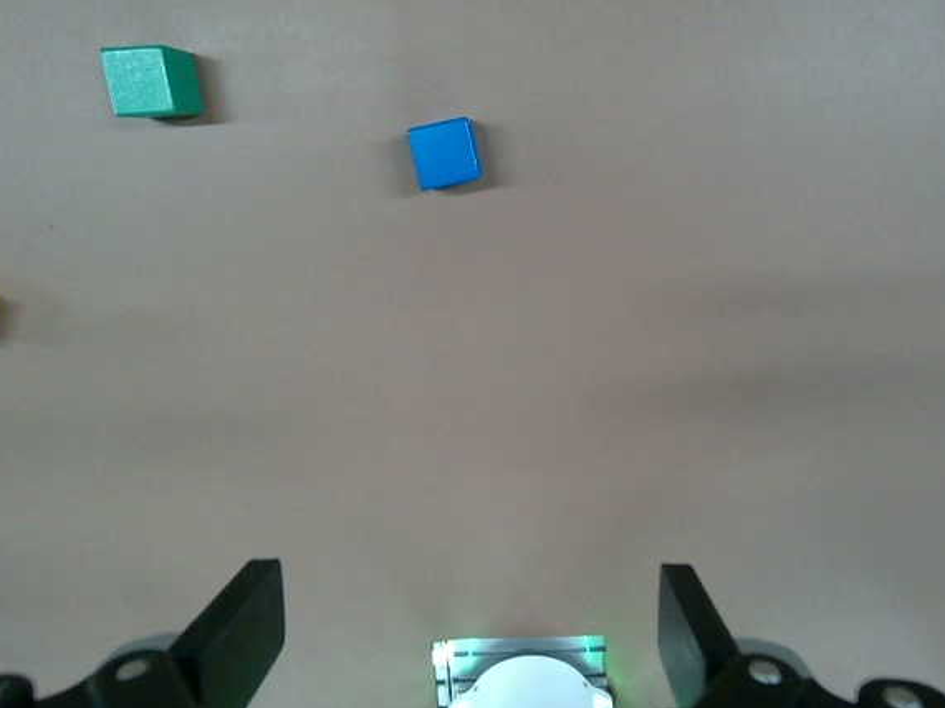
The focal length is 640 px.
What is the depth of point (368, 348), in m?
0.613
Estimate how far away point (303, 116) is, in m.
0.549
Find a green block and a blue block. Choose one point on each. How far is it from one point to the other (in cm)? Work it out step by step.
Green block: pixel (149, 78), depth ≈ 49.0 cm
Blue block: pixel (444, 144), depth ≈ 51.4 cm
Difference across the image ≈ 23.0 cm
Depth difference = 51.4 − 49.0 = 2.4 cm
Total distance = √(difference across the image² + depth difference²) = √(23.0² + 2.4²) = 23.1 cm
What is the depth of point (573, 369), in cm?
62.3
